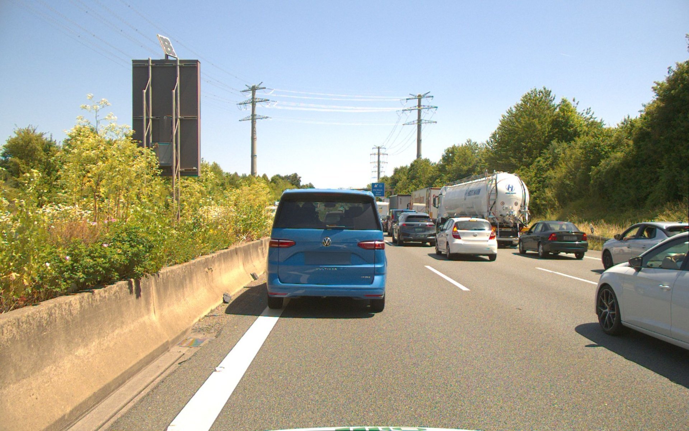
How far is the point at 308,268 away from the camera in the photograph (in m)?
8.51

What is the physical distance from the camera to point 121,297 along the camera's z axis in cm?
576

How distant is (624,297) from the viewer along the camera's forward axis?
7.40 meters

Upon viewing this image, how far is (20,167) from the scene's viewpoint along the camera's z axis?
48806 mm

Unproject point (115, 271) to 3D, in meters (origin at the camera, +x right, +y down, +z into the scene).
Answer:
(-2.22, 0.53, 5.48)

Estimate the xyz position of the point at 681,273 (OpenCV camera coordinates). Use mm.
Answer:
(3584, 636, 6275)

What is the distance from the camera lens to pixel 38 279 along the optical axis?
175 inches

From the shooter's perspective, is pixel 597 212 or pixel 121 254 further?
pixel 597 212

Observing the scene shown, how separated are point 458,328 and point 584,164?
44965 millimetres

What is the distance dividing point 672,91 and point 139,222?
37.1 metres

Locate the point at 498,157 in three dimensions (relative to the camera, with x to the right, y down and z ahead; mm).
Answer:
(18399, -6423, 71727)

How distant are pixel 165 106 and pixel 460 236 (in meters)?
12.3

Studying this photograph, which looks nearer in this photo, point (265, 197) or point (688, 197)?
point (265, 197)

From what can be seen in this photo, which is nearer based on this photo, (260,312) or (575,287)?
(260,312)

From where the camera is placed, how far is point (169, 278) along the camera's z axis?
733cm

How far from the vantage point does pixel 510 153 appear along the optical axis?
2569 inches

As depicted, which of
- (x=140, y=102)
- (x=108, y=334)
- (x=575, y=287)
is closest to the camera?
(x=108, y=334)

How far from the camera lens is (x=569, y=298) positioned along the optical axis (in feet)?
36.3

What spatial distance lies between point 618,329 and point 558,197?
50119 millimetres

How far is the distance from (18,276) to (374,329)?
4.67m

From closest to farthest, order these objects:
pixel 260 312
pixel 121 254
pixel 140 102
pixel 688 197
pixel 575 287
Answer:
pixel 121 254 < pixel 260 312 < pixel 140 102 < pixel 575 287 < pixel 688 197

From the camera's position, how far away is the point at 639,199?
38.8 meters

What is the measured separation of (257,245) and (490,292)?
6.03 m
